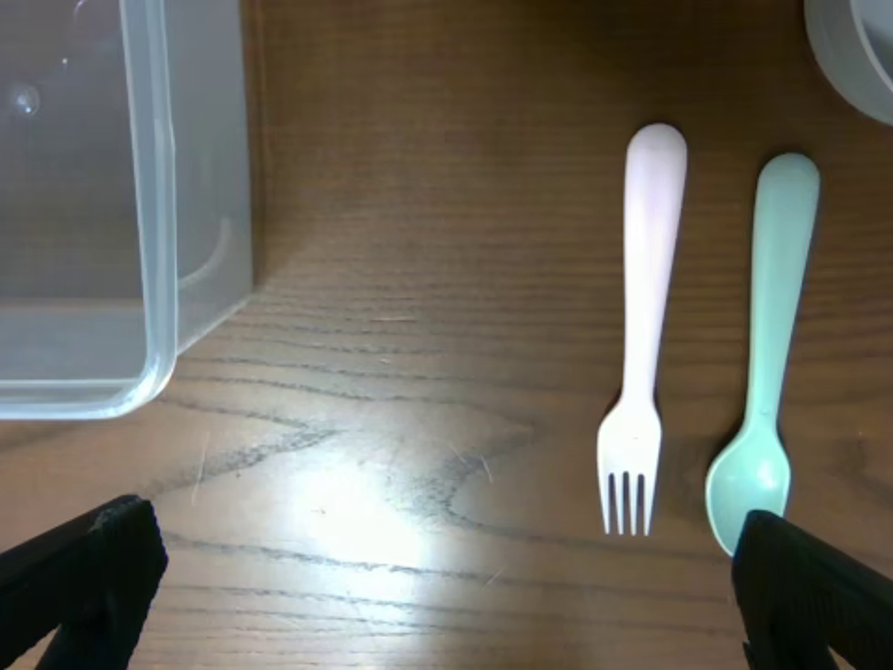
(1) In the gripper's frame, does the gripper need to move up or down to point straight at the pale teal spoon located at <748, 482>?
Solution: down
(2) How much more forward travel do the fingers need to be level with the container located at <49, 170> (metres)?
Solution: 0.168 metres
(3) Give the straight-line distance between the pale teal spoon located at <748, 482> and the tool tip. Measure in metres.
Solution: 0.198 metres
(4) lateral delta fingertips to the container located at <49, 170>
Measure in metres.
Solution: 0.154 metres left
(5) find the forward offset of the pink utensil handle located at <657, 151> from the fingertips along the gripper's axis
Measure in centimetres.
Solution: 15.6 centimetres
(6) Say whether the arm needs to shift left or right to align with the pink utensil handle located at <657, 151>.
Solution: right
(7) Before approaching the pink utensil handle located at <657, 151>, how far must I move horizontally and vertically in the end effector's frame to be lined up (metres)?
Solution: 0.079 metres right, 0.040 metres up
